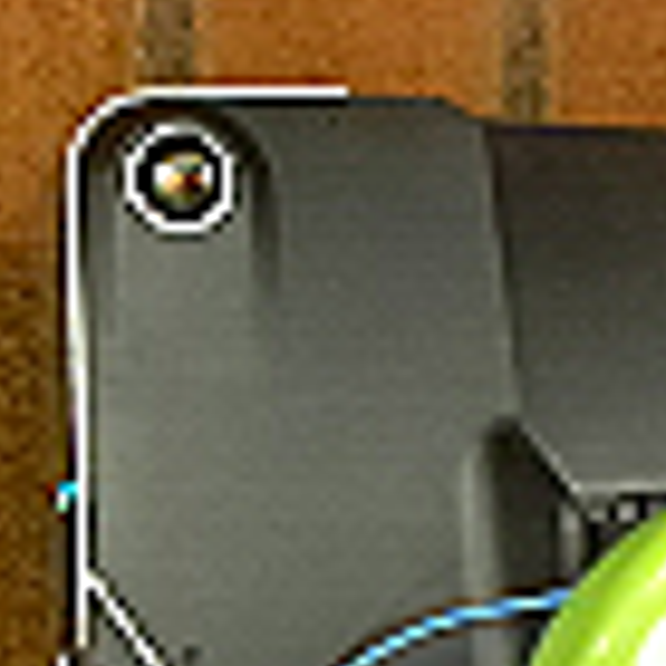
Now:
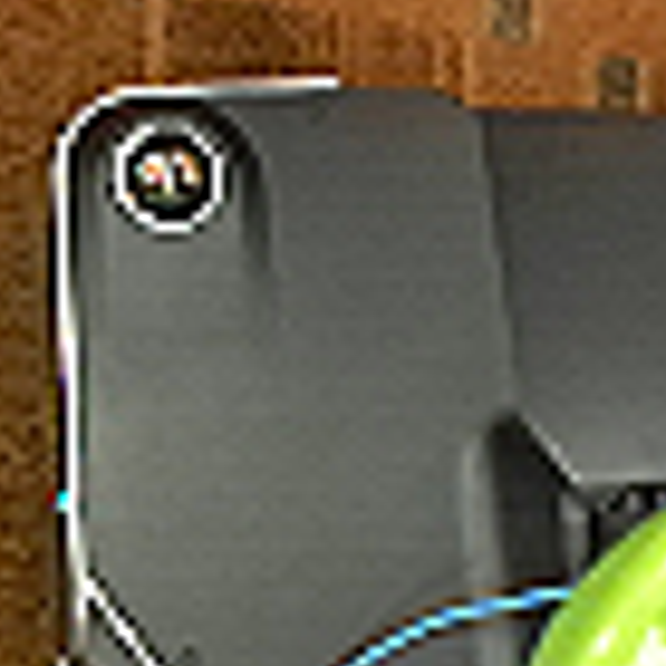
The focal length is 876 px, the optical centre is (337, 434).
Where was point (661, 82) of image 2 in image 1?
hidden
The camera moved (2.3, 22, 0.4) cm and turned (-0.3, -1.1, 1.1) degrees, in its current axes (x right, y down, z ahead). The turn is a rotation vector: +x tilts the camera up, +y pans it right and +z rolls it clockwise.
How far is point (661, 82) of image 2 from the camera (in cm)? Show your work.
Match in image 1: hidden, so can't triangulate
Depth ~ 84.6 cm
